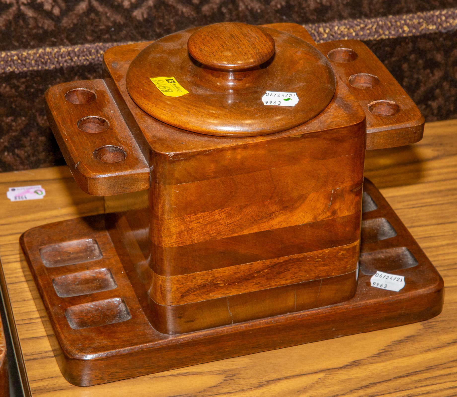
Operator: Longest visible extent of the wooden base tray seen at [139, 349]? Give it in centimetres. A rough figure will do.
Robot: About 27 centimeters, I think.
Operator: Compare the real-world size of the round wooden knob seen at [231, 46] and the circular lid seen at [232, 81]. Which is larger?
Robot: Probably the circular lid.
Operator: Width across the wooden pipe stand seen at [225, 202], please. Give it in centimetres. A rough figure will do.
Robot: Looks like 26 centimeters.
